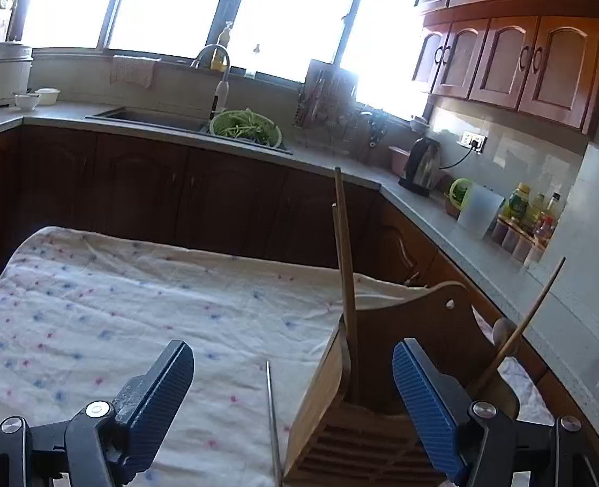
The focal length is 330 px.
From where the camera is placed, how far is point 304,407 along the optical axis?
9.74 inches

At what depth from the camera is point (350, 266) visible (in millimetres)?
215

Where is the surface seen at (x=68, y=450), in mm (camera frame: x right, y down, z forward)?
(-52, 46, 50)

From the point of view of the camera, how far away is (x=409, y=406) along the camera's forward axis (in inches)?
3.70

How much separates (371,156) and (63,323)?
4.992 feet

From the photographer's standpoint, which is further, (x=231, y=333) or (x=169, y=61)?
(x=169, y=61)

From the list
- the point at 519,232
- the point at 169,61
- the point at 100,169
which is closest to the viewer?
the point at 519,232

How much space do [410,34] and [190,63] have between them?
1.27m

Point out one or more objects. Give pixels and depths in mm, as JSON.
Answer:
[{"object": "flowered cloth", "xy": [81, 334], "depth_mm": 285}, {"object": "table", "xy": [103, 312], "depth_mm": 324}, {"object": "metal chopstick", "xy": [277, 463], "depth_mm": 235}, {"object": "long wooden stick", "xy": [345, 270], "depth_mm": 215}, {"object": "wooden holder", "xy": [376, 388], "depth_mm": 235}]

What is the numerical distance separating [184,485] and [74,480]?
20.7cm

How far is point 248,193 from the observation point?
3.847ft

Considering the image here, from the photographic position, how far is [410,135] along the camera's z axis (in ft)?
5.72

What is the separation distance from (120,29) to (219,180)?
1246 millimetres

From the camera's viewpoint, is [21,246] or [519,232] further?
[519,232]

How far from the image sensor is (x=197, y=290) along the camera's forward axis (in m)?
0.42

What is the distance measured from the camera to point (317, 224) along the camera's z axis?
127.4 cm

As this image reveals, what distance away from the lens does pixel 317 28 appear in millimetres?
1572

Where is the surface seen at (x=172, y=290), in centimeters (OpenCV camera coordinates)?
(-16.3, 5.9, 40.0)
